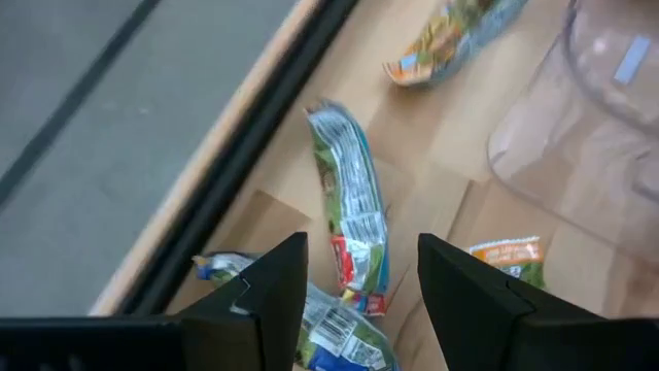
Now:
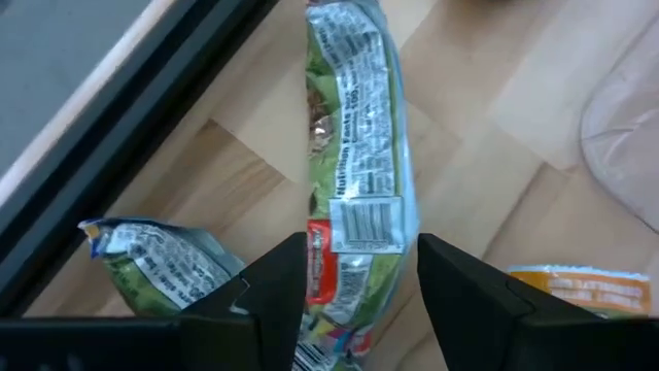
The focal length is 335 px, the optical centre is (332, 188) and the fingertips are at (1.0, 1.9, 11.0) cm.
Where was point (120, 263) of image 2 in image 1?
[221, 274]
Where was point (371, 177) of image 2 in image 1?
[360, 202]
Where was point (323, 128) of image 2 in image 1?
[329, 180]
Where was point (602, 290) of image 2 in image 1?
[516, 251]
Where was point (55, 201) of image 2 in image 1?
[175, 248]
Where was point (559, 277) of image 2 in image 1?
[491, 249]
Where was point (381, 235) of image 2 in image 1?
[372, 235]
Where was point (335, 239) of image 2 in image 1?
[347, 244]
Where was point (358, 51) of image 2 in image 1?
[340, 134]
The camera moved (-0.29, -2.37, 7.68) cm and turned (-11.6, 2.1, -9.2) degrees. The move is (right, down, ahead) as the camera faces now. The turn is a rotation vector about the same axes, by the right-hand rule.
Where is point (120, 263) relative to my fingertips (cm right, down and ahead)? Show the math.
In image 1: (221, 274)
Lens distortion: small
With the camera's turn undone = (221, 274) rotated by (11.6, -2.1, 9.2) degrees = (203, 186)
Shift in x = 203 - 120 = 83 px
Pixels from centre = 203 - 332 = -129 px
Depth = (focal length × move right - pixels from centre × move ahead) / shift = (335 × (-0.29) - (-129) × 7.68) / 83 = (-97.15 - (-990.72)) / 83 = 893.57 / 83 = 10.8 cm
Right of the camera = (x - centre x) × depth / focal length = (120 - 332) × 10.8 / 335 = -6.8 cm
Down from the camera = (y - centre y) × depth / focal length = (263 - 188) × 10.8 / 335 = 2.4 cm
From the fingertips = (right, down, depth) - fingertips = (-6.8, 2.4, 10.8) - (1.0, 1.9, 11.0) = (-7.8, 0.5, -0.2) cm
Between the fingers? no
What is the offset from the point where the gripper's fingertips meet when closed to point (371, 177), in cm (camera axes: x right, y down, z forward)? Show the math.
In image 1: (360, 202)
Lens distortion: small
With the camera's turn undone = (360, 202) rotated by (11.6, -2.1, 9.2) degrees = (351, 137)
Shift in y = 137 - 177 = -40 px
Pixels from centre = 137 - 188 = -51 px
Depth = (focal length × move down - pixels from centre × move ahead) / shift = (335 × (-2.37) - (-51) × 7.68) / (-40) = (-793.95 - (-391.68)) / (-40) = -402.27 / (-40) = 10.1 cm
Right of the camera = (x - centre x) × depth / focal length = (371 - 332) × 10.1 / 335 = 1.2 cm
Down from the camera = (y - centre y) × depth / focal length = (177 - 188) × 10.1 / 335 = -0.3 cm
From the fingertips = (right, down, depth) - fingertips = (1.2, -0.3, 10.1) - (1.0, 1.9, 11.0) = (0.2, -2.2, -0.9) cm
Between the fingers? no
